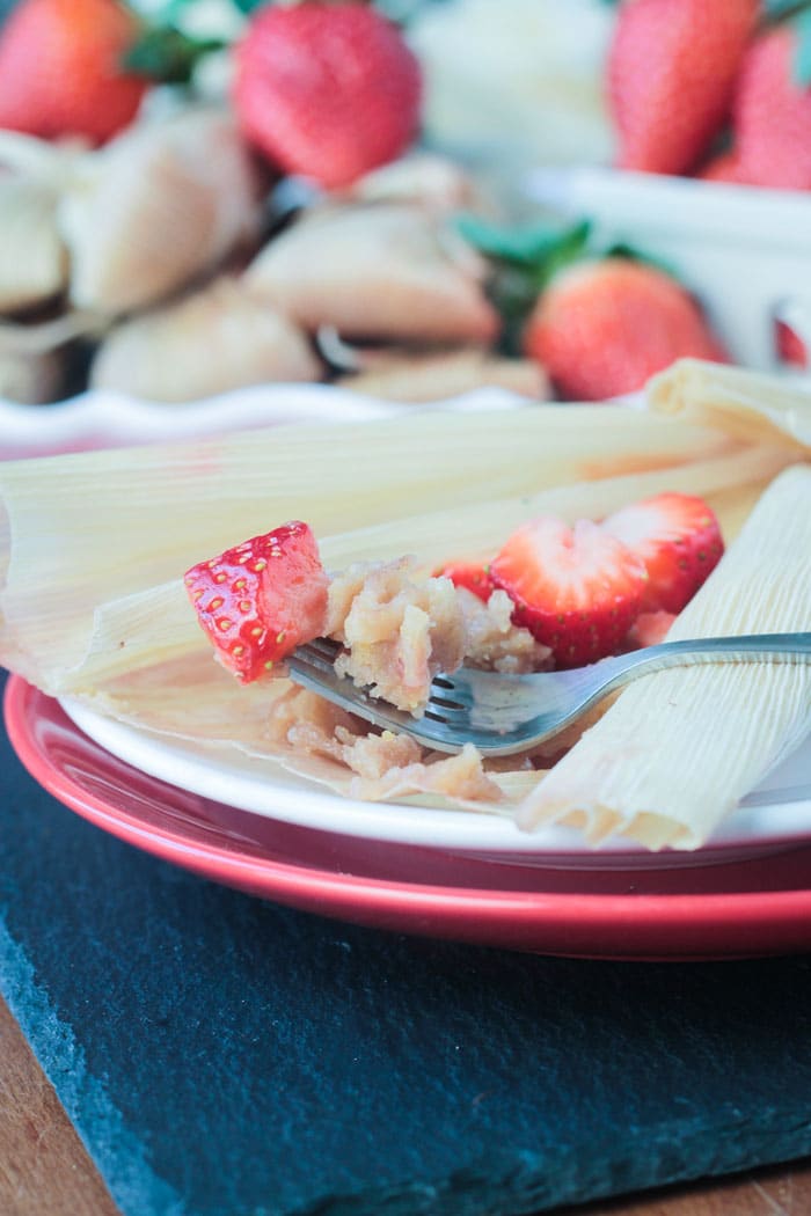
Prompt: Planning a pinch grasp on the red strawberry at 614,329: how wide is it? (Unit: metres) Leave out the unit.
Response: 0.045

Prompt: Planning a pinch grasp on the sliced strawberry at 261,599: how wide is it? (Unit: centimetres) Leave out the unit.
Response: 2.4

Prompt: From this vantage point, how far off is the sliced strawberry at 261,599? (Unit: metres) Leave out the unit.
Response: 0.317

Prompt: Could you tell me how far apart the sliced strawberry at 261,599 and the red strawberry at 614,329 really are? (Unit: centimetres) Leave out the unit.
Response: 21.7

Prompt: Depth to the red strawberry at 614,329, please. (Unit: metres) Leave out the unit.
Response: 0.510

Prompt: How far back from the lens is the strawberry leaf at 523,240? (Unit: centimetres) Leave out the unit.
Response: 52.6

